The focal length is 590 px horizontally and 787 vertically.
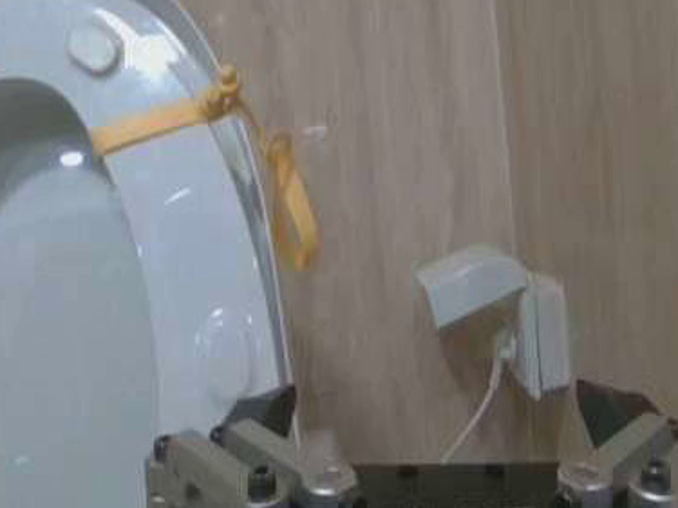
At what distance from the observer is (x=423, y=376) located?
68.3 cm

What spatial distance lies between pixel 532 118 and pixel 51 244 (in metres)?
0.495

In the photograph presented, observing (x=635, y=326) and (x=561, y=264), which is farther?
(x=561, y=264)

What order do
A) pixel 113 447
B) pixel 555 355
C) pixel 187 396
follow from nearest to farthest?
pixel 187 396
pixel 113 447
pixel 555 355

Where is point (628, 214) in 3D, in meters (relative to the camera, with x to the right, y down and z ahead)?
(0.242, -0.025, 0.464)

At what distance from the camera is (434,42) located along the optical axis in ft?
2.273

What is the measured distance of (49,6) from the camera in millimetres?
464

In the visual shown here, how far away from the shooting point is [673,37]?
1.250 feet

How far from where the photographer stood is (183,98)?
42.5 cm

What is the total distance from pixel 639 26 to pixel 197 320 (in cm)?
35.8

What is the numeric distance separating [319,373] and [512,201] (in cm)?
27.3

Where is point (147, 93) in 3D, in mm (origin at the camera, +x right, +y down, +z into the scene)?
(-133, -86, 430)

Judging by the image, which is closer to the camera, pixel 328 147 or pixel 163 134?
pixel 163 134

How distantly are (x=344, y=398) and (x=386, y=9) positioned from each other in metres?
0.347

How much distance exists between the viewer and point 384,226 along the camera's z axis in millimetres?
687

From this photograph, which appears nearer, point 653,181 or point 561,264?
point 653,181

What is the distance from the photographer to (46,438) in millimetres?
452

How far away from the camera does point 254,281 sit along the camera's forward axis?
36.9 centimetres

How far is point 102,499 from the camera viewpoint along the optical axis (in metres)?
0.440

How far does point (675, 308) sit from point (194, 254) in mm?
341

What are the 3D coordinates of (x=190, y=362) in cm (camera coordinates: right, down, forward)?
(-8.7, 4.8, 36.7)

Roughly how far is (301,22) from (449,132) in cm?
20.1

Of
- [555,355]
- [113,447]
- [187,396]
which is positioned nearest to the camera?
[187,396]
